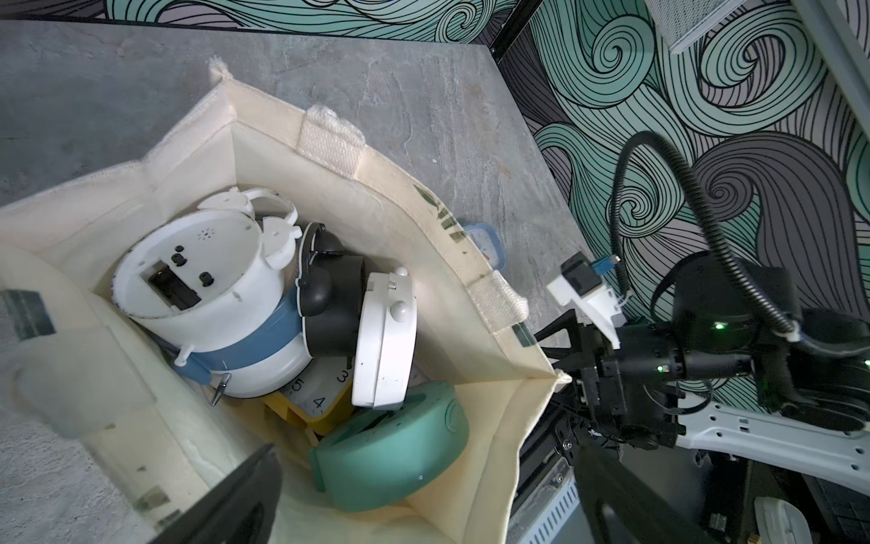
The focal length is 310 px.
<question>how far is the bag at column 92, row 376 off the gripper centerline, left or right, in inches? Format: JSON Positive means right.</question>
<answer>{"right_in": -5.5}</answer>
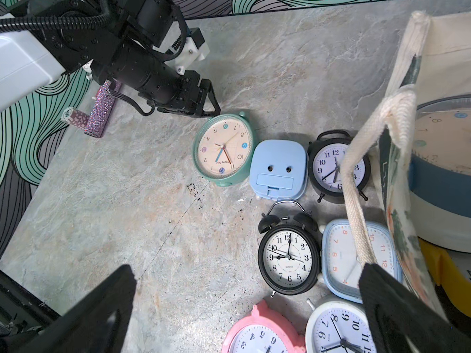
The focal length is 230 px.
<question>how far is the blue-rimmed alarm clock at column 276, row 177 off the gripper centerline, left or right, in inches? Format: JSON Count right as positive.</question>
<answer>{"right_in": 2.0}</answer>
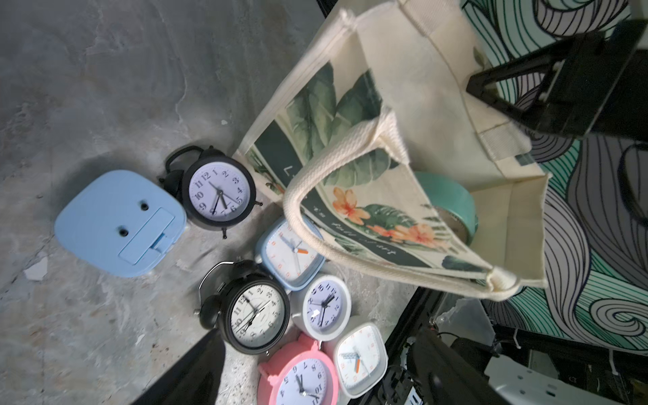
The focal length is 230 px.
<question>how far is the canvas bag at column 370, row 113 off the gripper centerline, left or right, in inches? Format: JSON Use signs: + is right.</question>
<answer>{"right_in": 1.2}</answer>
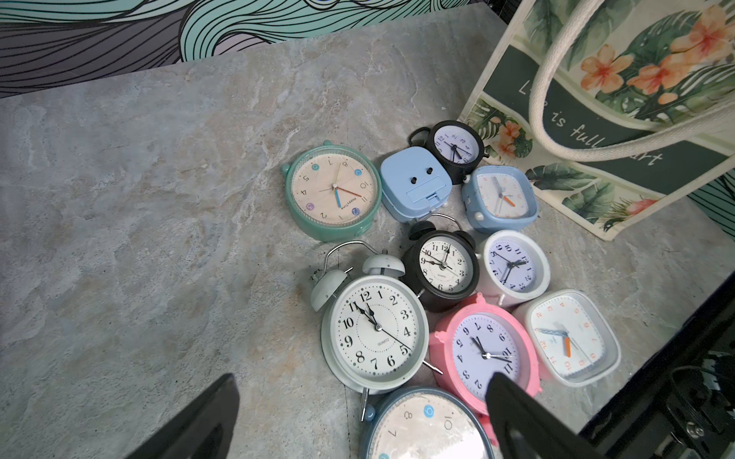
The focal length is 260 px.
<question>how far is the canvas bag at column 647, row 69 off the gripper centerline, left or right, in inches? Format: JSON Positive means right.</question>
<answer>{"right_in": 10.5}</answer>
